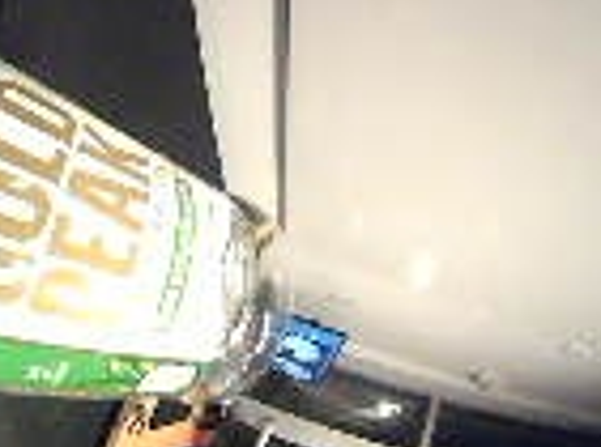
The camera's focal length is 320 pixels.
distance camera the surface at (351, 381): About 2.44 m
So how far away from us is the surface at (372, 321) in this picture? About 1.38 m
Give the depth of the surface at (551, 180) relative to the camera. About 0.53 m
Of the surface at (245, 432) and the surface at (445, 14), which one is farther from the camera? The surface at (245, 432)
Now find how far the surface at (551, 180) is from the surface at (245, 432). About 2.91 m
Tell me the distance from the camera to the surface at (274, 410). About 2.18 m
